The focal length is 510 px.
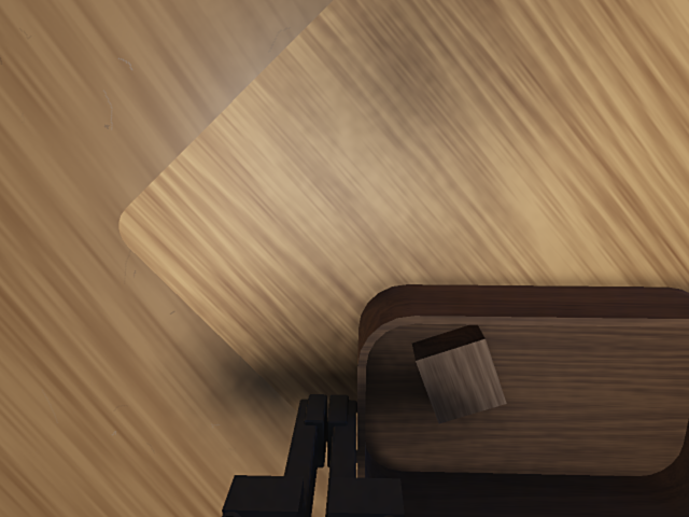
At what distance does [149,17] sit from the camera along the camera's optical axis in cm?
15.9

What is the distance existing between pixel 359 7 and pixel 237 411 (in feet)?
0.491

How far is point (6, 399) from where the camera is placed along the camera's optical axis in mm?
199

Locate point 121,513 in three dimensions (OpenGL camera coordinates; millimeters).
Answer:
(-93, -106, -212)

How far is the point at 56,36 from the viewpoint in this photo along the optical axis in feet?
0.531

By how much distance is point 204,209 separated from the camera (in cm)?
17.5

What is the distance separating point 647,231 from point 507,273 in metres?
0.048

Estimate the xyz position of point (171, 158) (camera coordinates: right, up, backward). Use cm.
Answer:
(-5.8, 3.4, -17.1)

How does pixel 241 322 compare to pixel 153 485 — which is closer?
pixel 241 322

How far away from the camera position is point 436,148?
166 mm

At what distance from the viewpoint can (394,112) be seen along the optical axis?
6.45 inches

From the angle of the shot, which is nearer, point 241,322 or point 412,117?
point 412,117

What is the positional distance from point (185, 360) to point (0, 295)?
7.1 centimetres

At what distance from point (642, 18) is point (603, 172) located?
47mm

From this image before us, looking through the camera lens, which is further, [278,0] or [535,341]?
[535,341]

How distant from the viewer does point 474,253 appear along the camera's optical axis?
0.576 ft

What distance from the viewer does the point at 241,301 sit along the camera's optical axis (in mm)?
183
